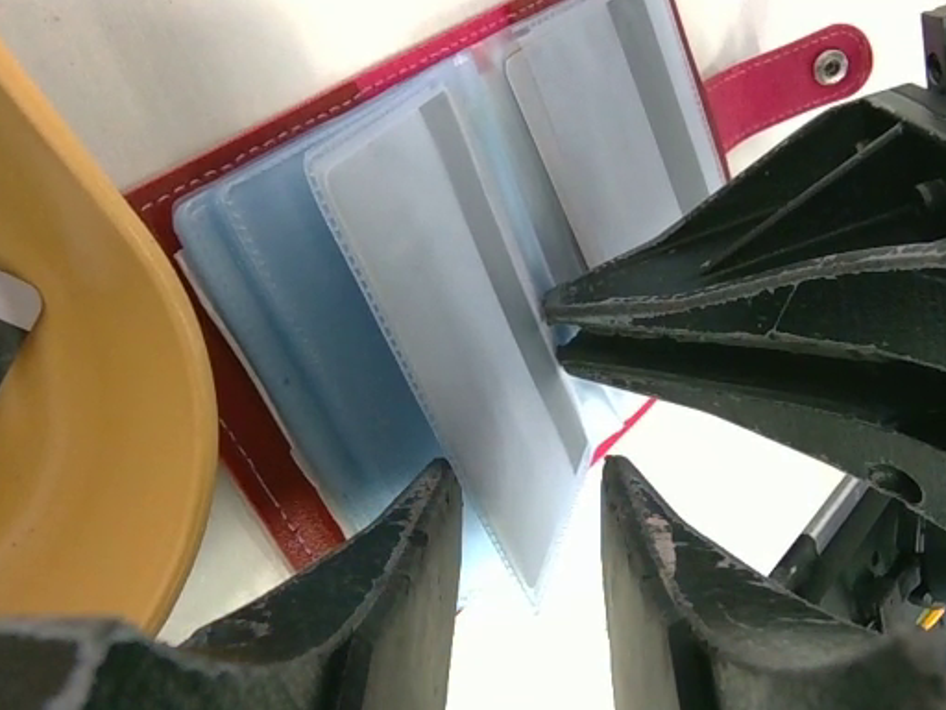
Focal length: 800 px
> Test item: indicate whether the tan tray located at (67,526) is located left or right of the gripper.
left
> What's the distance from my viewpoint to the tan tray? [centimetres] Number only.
10.8
